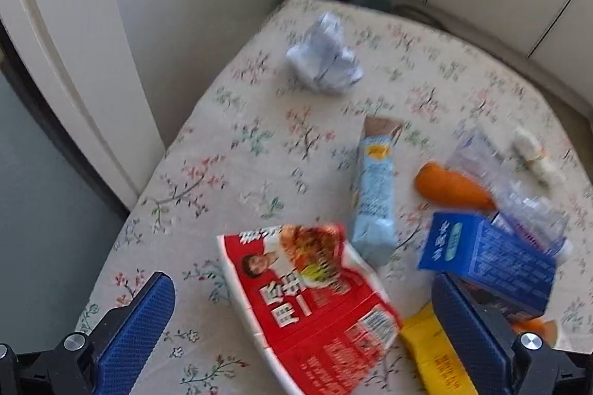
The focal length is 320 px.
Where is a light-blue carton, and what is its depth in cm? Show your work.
Position in the image: (374, 202)
Edge pixels: (354, 191), (394, 193)
Apparent size = √((394 − 354)² + (193 − 191)²) = 40 px
Real size ≈ 3.0 cm
Depth = focal length × real size ÷ apparent size = 320 × 3.0 ÷ 40 = 24.0 cm
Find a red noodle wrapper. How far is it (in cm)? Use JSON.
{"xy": [316, 314], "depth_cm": 19.5}
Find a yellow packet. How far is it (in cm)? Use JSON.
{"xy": [444, 372], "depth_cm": 21.3}
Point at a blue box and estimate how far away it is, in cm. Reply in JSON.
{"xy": [491, 258], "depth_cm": 21.9}
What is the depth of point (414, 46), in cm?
38.3
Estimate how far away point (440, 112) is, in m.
0.342
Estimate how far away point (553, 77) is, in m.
0.815
